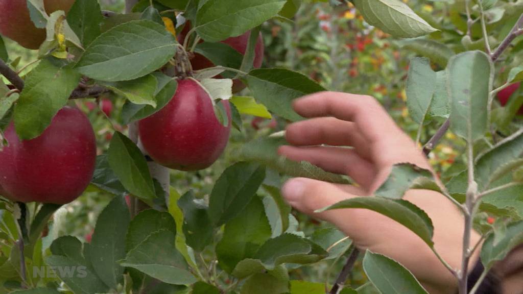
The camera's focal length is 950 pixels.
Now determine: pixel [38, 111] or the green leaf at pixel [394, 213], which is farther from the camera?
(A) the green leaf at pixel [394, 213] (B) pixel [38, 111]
B
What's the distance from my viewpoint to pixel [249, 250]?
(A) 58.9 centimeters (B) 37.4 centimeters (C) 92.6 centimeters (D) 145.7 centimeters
C
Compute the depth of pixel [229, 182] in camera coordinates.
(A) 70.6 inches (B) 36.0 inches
B
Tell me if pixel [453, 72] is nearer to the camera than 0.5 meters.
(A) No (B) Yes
A
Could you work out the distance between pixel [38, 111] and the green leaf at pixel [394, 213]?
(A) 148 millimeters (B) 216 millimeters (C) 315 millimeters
C
